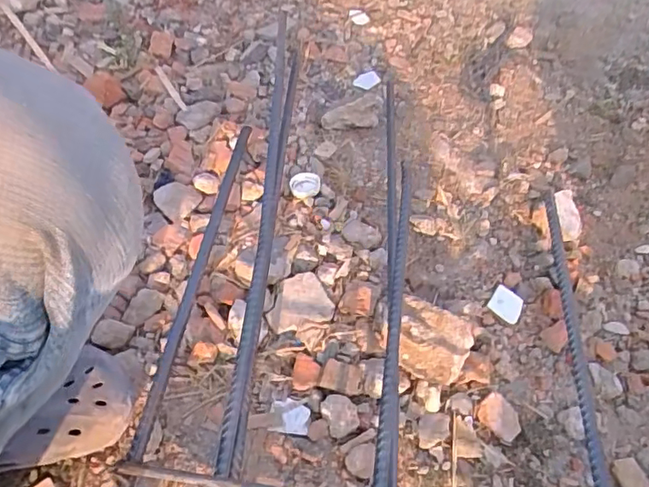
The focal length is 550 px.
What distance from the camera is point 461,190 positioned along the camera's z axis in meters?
0.709

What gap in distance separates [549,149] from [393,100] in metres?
0.231

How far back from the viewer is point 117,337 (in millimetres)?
568

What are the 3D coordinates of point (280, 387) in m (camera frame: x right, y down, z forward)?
(-0.045, 0.146, 0.560)

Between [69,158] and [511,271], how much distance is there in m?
0.543

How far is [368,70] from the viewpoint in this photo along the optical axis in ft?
2.729

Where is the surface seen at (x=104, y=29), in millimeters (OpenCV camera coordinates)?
(-313, -305, 782)

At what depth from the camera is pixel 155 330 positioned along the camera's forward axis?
1.911 ft

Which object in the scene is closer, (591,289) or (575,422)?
(575,422)

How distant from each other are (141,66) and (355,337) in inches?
19.53

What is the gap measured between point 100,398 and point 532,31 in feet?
2.808

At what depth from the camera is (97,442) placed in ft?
1.597

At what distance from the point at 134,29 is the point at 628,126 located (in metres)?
0.731

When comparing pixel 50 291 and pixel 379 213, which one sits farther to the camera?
pixel 379 213

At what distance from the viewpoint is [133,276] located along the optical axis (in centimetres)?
61.2

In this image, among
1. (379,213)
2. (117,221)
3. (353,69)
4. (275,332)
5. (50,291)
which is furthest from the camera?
(353,69)

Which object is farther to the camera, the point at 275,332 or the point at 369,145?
the point at 369,145

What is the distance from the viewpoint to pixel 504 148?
768mm

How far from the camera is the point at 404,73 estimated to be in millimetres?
841

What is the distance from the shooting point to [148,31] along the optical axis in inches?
30.83

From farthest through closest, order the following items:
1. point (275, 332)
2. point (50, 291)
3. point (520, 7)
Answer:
point (520, 7) > point (275, 332) > point (50, 291)

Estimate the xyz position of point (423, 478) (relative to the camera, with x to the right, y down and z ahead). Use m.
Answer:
(0.094, 0.222, 0.520)

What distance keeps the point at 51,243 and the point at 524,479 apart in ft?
1.603
